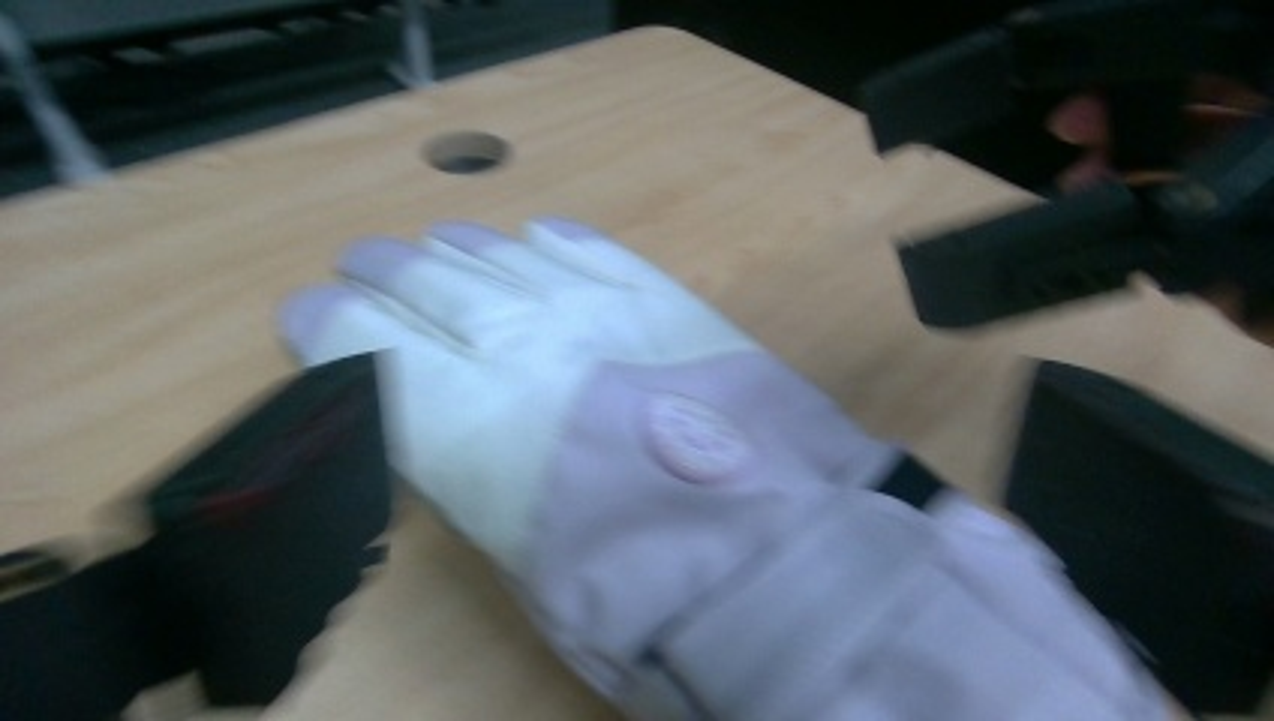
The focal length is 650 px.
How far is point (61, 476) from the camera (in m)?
0.219
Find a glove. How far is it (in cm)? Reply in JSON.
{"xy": [662, 452], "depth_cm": 15.5}
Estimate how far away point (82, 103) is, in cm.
148.3
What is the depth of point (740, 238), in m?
0.347
